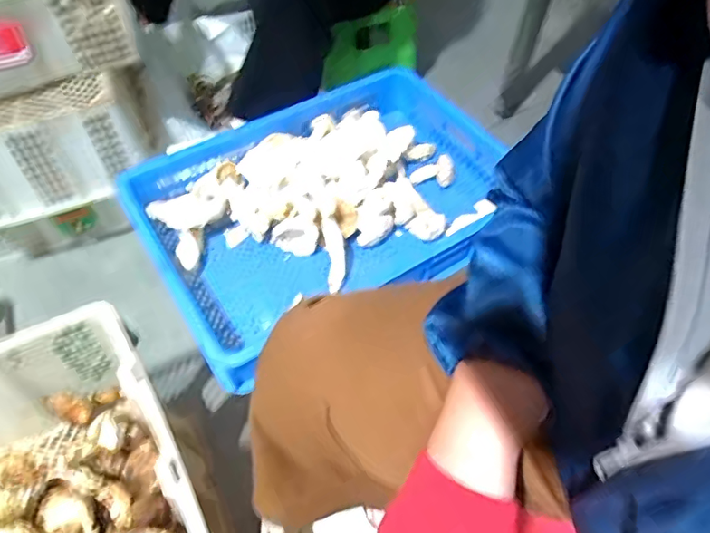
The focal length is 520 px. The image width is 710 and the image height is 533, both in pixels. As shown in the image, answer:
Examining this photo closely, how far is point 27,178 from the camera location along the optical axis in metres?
0.85

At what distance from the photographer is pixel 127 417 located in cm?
70.1

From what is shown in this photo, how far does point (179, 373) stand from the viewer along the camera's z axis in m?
0.92

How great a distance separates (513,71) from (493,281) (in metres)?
1.11

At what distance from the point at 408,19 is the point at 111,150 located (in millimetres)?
711

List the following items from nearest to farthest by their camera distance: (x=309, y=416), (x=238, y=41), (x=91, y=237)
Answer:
1. (x=309, y=416)
2. (x=91, y=237)
3. (x=238, y=41)

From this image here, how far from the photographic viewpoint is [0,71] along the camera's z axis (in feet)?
2.66

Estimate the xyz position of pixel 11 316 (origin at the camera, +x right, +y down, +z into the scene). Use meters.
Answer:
(-0.656, 0.096, 0.986)

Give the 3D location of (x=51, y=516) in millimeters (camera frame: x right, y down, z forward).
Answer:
(-303, 249, 516)

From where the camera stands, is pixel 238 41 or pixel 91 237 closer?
pixel 91 237

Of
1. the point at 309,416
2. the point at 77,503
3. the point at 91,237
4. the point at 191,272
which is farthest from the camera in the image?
the point at 91,237

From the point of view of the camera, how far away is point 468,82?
161.7cm

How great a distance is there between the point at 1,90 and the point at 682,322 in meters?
1.01

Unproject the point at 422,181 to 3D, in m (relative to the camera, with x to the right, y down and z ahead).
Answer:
(0.124, -0.156, 0.951)

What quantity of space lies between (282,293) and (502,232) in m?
0.51

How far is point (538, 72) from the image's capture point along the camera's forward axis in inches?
57.01

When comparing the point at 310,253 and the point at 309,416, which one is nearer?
the point at 309,416

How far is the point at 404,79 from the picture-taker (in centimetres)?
102.1

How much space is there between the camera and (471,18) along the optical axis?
5.272 ft

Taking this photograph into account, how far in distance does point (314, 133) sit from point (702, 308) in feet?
2.81

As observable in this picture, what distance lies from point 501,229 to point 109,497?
19.17 inches

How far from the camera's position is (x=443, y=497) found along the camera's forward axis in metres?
0.33

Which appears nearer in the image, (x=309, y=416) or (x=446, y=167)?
(x=309, y=416)
